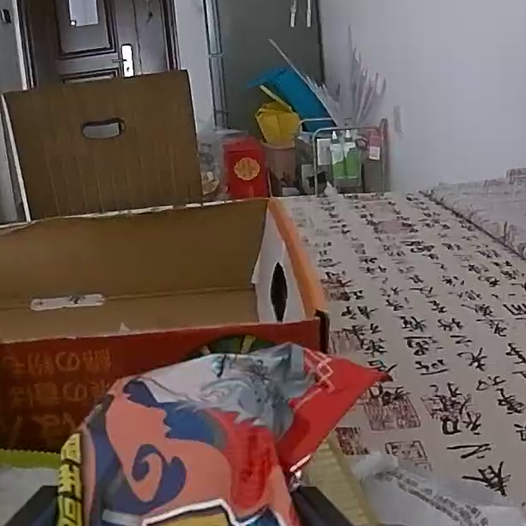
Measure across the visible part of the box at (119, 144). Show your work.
Real size ≈ 37.3 cm
Edge pixels: (16, 155), (195, 136)
Apparent size = √((195 - 16)² + (155 - 136)²) = 180 px
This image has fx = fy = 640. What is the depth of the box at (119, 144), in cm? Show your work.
Depth = focal length · real size / apparent size = 640 · 37.3 / 180 = 132.6 cm
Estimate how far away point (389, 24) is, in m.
1.772
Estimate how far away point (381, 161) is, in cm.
204.5
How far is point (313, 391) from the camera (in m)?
0.152
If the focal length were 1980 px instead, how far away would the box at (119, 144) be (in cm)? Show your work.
Depth = focal length · real size / apparent size = 1980 · 37.3 / 180 = 410.3 cm
